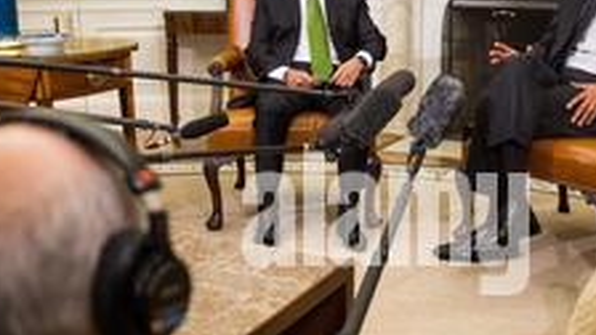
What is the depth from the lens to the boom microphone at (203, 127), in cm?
132.4
